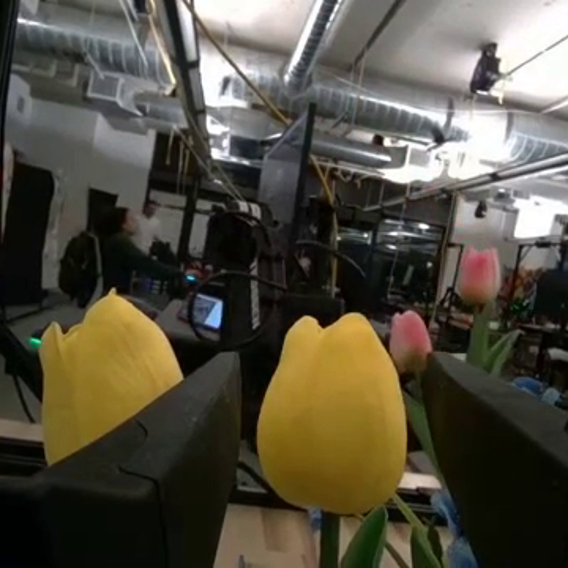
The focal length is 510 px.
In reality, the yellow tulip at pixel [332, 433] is 3.4 cm wide.
